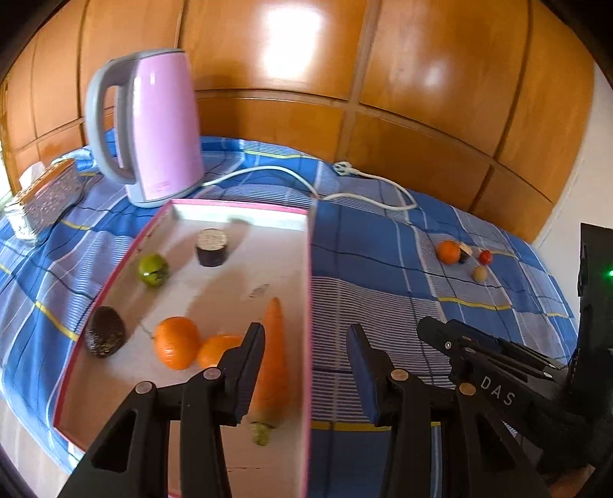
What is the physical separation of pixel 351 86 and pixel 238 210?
1.105 feet

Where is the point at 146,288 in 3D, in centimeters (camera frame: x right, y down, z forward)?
(-15.8, 2.1, 19.7)

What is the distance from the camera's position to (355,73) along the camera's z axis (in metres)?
0.330

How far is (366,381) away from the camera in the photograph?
76 mm

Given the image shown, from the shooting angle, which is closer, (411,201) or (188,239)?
(188,239)

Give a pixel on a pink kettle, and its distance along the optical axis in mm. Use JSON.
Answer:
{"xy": [153, 126], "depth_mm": 221}

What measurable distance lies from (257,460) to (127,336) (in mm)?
148

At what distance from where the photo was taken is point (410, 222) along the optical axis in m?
0.379

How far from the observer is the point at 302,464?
0.102m

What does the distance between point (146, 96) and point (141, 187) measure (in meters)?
0.135

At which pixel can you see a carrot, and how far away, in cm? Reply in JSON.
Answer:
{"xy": [273, 356], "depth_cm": 15.3}

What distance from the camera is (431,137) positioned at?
1.310ft

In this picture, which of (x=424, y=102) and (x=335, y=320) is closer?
(x=335, y=320)

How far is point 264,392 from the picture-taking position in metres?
0.131

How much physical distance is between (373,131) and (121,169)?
456 mm

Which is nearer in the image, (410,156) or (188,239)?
(188,239)

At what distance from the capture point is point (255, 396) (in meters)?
0.129

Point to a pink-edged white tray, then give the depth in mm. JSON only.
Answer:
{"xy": [305, 268], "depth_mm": 216}

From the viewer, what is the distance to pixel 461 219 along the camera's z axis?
0.439 metres

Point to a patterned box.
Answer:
[50, 195]

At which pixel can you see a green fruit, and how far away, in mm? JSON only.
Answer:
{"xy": [153, 269], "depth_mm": 185}

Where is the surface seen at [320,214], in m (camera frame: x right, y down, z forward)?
(0.022, -0.071, 0.316)

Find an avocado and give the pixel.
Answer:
[104, 331]
